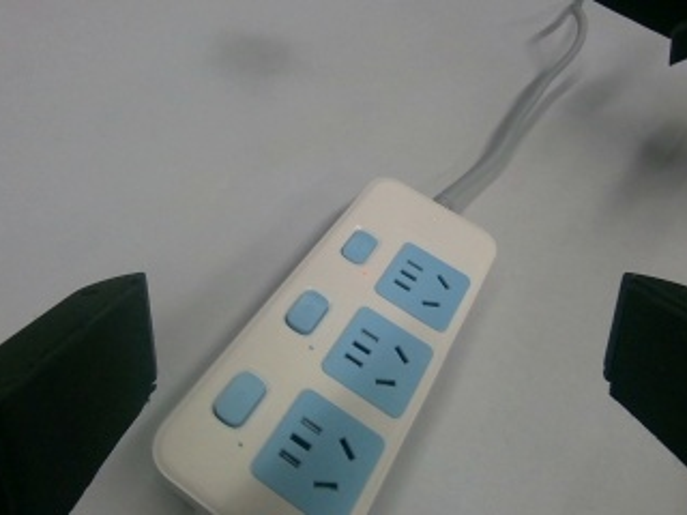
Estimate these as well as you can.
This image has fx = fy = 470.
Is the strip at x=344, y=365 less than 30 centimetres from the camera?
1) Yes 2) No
1
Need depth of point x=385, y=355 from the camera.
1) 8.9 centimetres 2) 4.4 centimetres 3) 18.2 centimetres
3
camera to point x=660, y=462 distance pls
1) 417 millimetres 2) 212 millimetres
2
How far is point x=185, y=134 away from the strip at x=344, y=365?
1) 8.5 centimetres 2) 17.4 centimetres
2
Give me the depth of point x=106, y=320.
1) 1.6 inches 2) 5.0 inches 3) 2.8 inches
3
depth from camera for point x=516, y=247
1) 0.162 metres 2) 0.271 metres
2
